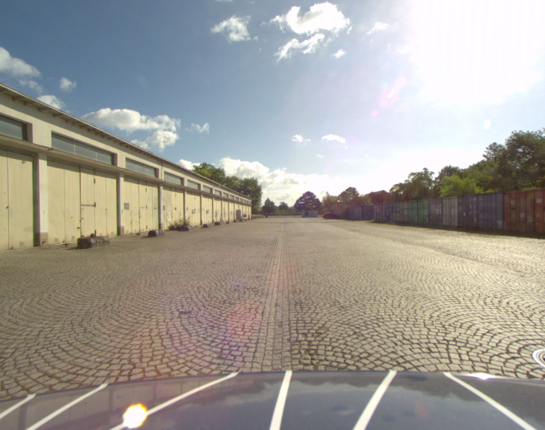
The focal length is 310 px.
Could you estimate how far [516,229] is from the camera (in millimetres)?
18012

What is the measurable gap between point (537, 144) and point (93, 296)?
173 ft

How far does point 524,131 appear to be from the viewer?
4235 cm

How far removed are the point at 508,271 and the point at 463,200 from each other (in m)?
18.0

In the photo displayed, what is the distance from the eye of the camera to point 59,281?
7318mm

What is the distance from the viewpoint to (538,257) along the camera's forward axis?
944 centimetres

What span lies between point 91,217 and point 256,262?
418 inches

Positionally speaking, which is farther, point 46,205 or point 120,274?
point 46,205

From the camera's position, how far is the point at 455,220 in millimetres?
24651

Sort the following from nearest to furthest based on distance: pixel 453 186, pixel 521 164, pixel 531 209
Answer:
pixel 531 209 < pixel 453 186 < pixel 521 164

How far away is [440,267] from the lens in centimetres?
862

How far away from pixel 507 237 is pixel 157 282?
1706 cm

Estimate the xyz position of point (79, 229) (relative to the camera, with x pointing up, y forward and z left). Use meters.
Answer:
(-0.71, 15.23, 9.13)

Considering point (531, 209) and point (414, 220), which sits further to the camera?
point (414, 220)

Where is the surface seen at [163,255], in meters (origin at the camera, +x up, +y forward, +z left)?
(-1.49, 11.36, 3.91)

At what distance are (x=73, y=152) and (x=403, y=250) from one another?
15.5m

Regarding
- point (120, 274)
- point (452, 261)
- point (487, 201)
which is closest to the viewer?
point (120, 274)

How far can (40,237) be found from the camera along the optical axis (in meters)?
12.7

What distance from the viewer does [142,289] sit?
6549mm

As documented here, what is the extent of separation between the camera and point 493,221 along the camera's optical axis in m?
20.1

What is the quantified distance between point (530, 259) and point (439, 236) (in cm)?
862

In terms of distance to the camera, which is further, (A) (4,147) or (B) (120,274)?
(A) (4,147)

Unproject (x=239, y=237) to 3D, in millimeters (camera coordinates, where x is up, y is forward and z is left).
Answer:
(-1438, 19883, 2075)
